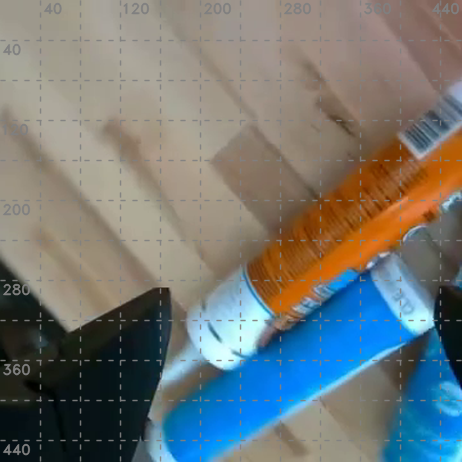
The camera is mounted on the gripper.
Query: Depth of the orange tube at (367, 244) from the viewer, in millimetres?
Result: about 212 millimeters
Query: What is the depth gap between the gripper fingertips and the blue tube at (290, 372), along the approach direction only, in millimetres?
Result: about 103 millimeters
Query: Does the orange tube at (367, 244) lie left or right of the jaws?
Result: right
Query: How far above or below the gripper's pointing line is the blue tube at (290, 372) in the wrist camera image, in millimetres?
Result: 109 millimeters down
